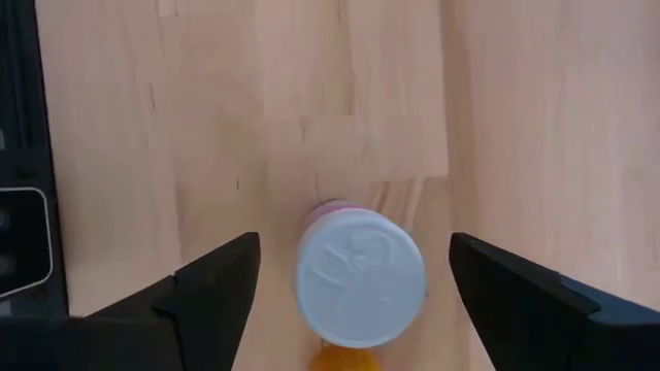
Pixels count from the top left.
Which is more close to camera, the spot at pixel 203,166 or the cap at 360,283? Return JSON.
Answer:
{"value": "cap at 360,283"}
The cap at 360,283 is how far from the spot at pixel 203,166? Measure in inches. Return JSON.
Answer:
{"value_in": 4}
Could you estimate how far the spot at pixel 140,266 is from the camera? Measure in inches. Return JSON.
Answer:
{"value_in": 6}
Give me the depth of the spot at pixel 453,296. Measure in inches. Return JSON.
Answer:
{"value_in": 7}
